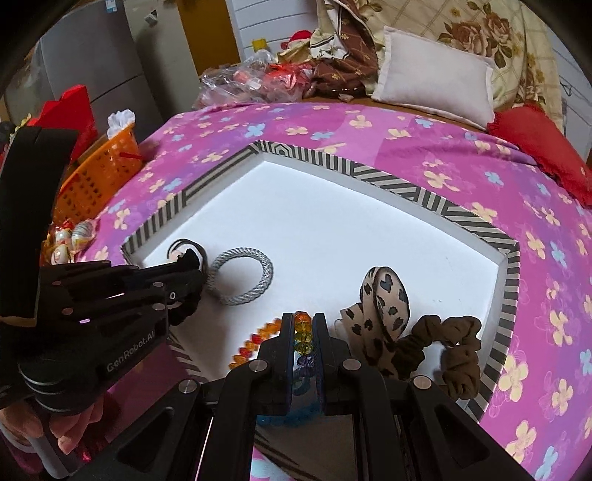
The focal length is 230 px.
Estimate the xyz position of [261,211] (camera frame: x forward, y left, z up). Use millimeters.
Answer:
(238, 40, 55)

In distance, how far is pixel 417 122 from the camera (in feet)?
1.11

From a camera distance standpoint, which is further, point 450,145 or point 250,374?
point 450,145

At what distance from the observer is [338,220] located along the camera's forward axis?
0.21 m

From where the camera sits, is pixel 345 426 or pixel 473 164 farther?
pixel 473 164

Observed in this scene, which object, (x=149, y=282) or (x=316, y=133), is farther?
(x=316, y=133)

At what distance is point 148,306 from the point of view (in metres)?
0.10

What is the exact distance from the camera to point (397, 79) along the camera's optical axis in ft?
1.59

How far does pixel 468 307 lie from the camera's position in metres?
0.14

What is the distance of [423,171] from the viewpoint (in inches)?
9.97

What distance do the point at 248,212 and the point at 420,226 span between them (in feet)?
0.58

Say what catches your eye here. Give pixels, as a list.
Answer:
- beaded bracelet (302, 327)

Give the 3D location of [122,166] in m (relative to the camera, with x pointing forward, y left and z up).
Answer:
(0.373, 0.402, 0.220)

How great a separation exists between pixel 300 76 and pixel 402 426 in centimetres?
86.2

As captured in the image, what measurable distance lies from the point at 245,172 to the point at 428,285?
0.848 ft

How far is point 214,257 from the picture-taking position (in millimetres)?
211

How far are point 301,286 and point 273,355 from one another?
9.9 cm

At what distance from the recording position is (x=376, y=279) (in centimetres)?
11.1
